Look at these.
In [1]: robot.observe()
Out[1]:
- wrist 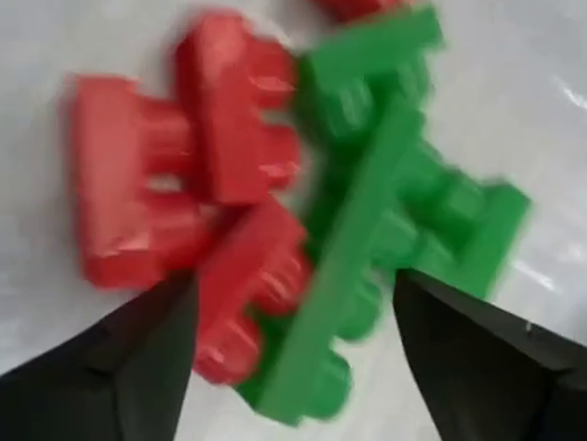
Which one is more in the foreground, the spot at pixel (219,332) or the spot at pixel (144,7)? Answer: The spot at pixel (219,332)
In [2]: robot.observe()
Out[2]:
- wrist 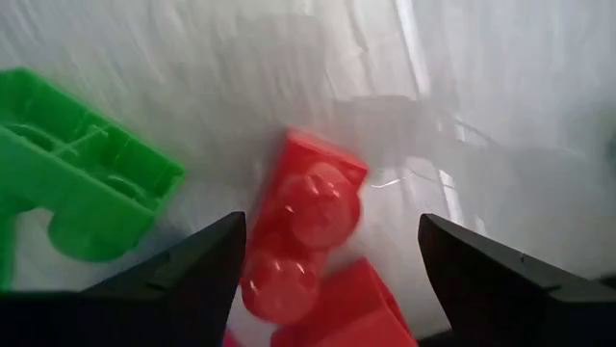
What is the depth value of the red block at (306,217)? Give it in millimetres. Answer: 98 millimetres
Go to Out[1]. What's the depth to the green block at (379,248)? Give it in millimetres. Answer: 169 millimetres
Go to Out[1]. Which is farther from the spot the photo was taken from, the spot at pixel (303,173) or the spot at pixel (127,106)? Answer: The spot at pixel (303,173)
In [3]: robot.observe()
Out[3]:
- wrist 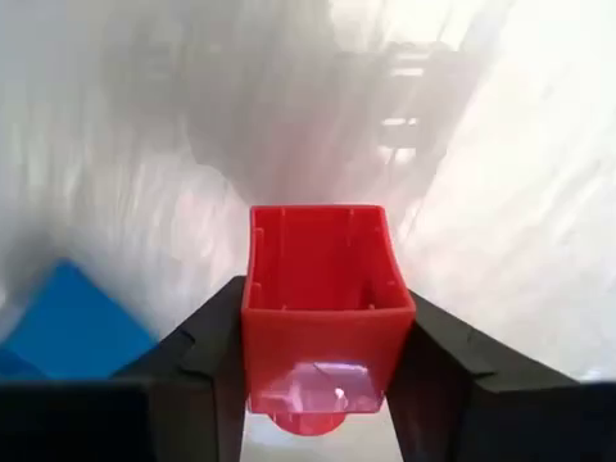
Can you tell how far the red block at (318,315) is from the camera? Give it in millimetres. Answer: 77 millimetres
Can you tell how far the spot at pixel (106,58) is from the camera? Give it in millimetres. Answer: 108 millimetres
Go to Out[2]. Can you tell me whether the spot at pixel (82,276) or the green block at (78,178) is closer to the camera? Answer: The green block at (78,178)
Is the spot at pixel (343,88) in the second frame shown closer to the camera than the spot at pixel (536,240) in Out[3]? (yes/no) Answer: Yes
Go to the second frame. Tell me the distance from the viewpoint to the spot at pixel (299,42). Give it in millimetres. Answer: 116 millimetres
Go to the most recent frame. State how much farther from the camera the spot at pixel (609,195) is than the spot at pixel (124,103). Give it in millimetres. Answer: 30 millimetres
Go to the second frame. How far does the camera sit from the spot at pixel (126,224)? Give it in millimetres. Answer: 98 millimetres
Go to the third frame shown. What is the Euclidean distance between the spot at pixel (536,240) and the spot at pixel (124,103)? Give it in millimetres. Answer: 141 millimetres
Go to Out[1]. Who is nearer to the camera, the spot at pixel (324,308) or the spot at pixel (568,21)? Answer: The spot at pixel (324,308)
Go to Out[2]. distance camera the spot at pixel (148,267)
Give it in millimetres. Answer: 64 millimetres
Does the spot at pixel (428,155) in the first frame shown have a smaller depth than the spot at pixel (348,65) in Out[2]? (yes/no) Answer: No
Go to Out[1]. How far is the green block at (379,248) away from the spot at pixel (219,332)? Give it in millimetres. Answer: 68 millimetres
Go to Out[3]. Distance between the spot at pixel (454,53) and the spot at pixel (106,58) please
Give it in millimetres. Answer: 94 millimetres
